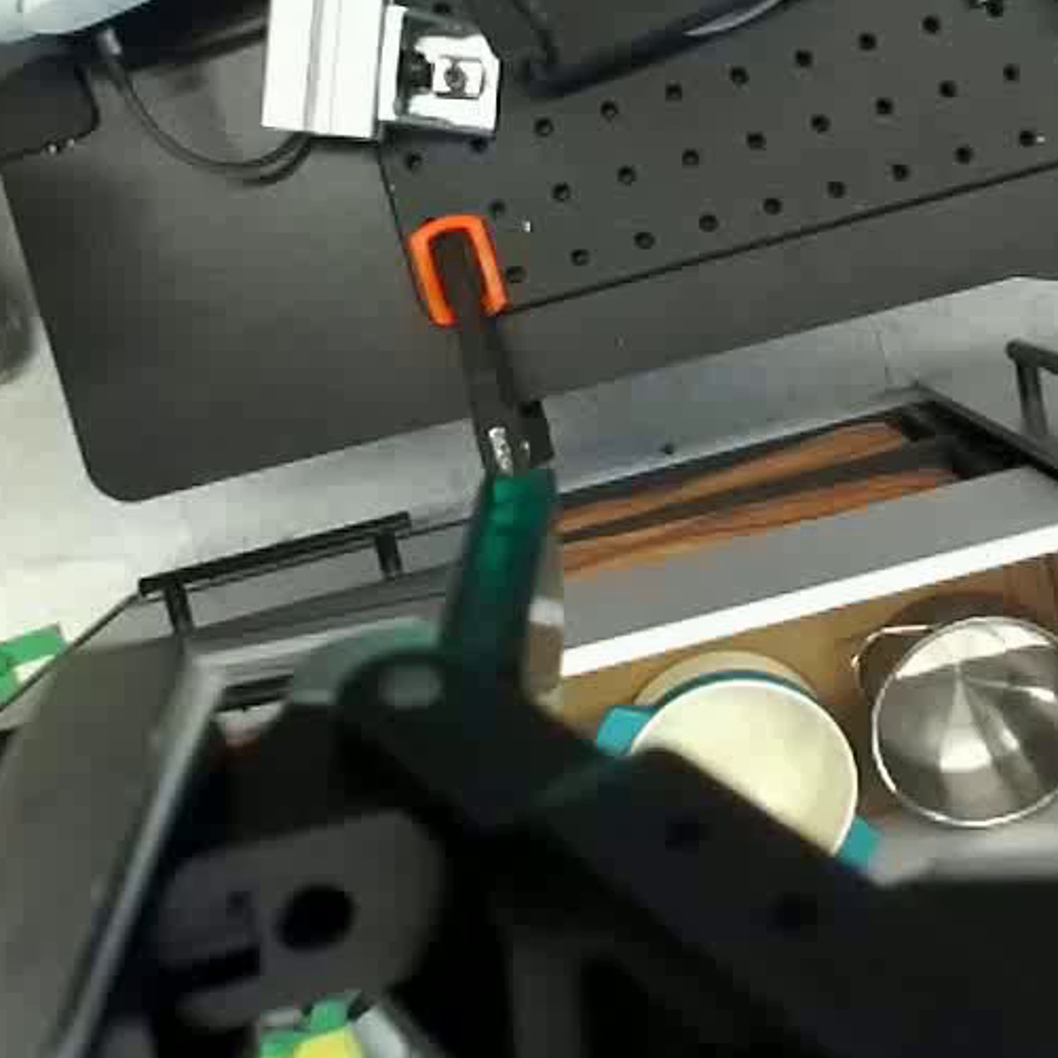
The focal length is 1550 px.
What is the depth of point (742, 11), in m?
0.59
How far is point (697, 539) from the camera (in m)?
1.07
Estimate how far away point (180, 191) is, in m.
0.59
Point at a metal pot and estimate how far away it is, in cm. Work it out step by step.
Position in the image: (980, 695)
Edge pixels: (956, 595), (1004, 823)
Size in pixels = sqrt((1004 - 956)^2 + (823 - 595)^2) = 233 px
True size ≈ 12.5 cm
Depth = focal length * true size / size in pixels = 1550 * 12.5 / 233 = 83.2 cm
